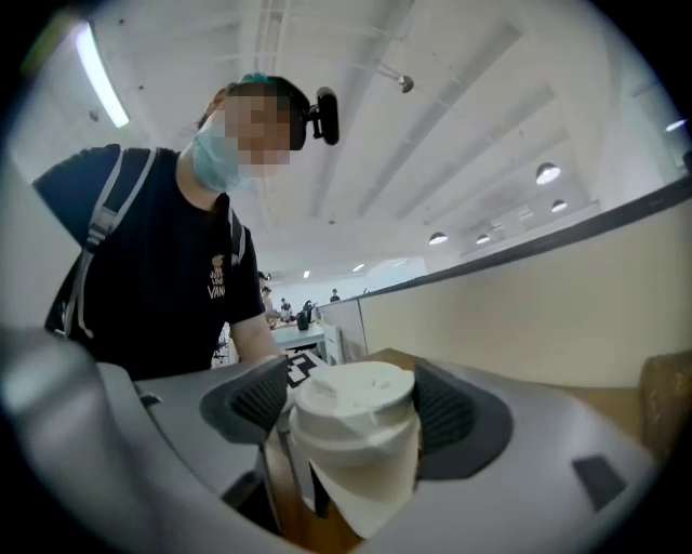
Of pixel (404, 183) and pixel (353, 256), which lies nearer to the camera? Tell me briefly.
Pixel (404, 183), it seems.
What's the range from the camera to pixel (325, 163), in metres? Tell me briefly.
Pixel (325, 163) sits about 2.78 metres away.
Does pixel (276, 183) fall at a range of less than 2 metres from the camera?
No
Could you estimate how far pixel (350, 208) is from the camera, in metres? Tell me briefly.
Maybe 4.38 metres.
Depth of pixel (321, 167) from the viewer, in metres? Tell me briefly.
The depth is 2.83 metres.
